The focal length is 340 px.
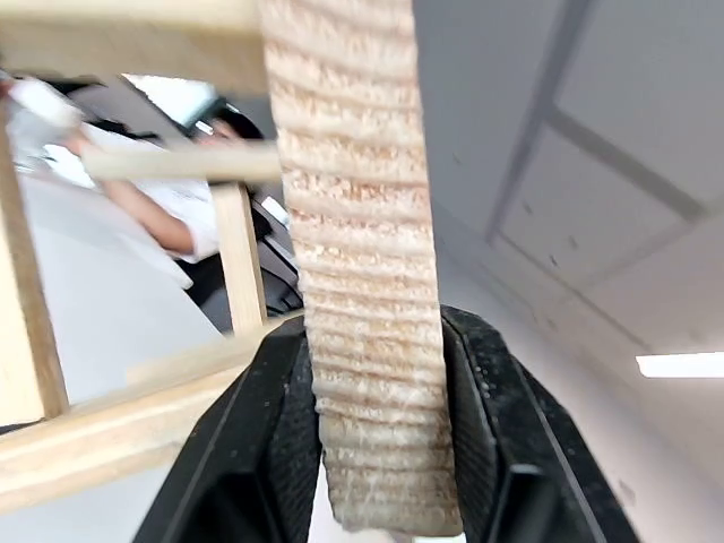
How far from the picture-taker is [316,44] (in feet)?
0.214

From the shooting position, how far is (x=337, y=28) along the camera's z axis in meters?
0.065

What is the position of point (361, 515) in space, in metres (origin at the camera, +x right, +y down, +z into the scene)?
(-0.003, 0.048, 0.074)

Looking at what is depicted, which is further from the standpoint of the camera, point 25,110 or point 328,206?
point 25,110

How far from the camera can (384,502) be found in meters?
0.074

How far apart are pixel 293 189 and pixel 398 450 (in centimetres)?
5.7

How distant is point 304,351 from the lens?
6.7cm

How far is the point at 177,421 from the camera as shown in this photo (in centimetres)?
9.3

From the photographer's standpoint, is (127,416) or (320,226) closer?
(320,226)

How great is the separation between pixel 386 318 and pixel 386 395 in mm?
16

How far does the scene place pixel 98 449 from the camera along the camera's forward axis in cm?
9.2

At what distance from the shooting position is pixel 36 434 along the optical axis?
0.092 m

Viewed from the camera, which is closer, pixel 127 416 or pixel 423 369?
pixel 423 369

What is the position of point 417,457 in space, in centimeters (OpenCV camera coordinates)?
(0.9, 3.4, 7.2)

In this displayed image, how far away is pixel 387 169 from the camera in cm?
6.9

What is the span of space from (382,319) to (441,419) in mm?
23

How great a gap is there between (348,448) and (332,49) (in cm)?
7.9

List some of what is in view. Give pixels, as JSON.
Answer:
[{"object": "crossbar", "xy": [180, 165]}]
